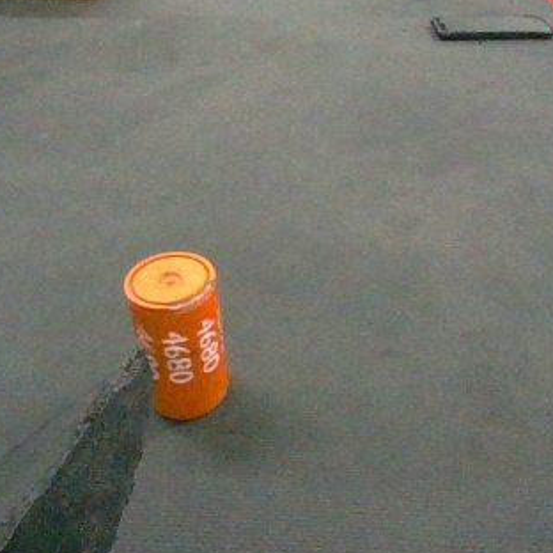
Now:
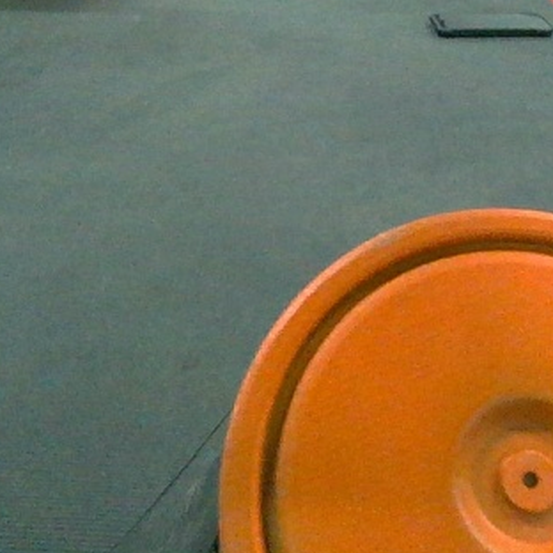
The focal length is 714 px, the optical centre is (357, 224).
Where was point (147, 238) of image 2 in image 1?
[150, 242]
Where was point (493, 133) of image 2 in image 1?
[494, 136]
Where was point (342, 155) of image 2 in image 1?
[344, 158]
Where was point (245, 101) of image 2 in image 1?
[246, 106]
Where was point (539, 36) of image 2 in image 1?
[540, 38]
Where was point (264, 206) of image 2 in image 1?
[266, 210]
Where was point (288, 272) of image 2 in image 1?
[289, 275]
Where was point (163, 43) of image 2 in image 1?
[165, 48]
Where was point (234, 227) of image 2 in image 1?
[236, 231]
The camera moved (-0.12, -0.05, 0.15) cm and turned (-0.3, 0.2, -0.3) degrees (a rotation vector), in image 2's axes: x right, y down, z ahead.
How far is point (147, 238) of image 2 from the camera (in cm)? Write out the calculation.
In image 1: (150, 242)
Lens distortion: small
Without the rotation = (150, 242) rotated by (0.3, -0.2, 0.3) degrees = (147, 237)
Disparity in y = 237 - 238 = -1 px, too small to triangulate
Estimated depth ≈ 53.8 cm
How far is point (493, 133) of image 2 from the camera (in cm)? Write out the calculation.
In image 1: (494, 136)
Lens distortion: small
Without the rotation = (494, 136) rotated by (0.3, -0.2, 0.3) degrees = (492, 133)
Disparity in x = 492 - 493 = -1 px, too small to triangulate
Estimated depth ≈ 73.4 cm
